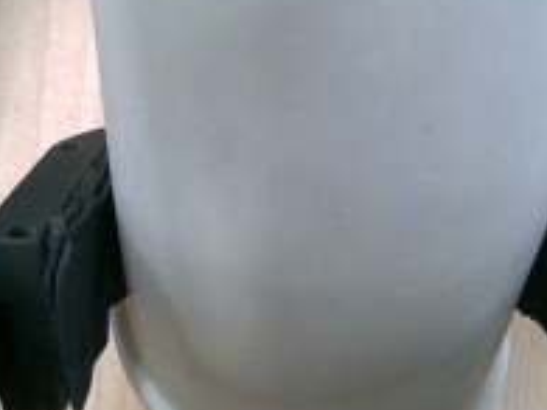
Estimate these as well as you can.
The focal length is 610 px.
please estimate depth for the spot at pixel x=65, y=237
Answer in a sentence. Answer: The z-distance from the camera to the spot at pixel x=65, y=237 is 7.3 centimetres.
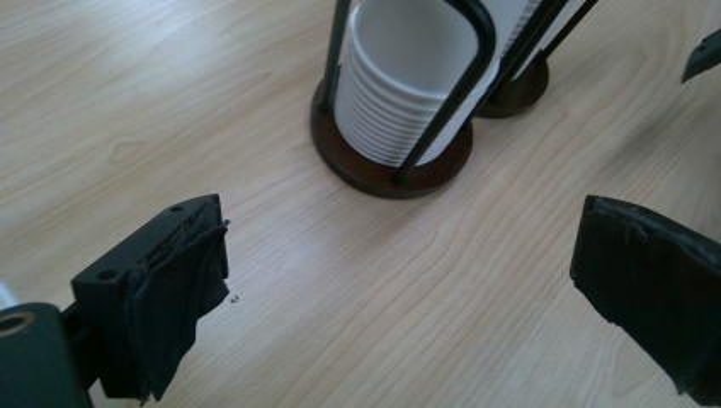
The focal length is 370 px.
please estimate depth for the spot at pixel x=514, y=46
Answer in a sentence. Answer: The z-distance from the camera to the spot at pixel x=514, y=46 is 18.5 centimetres.
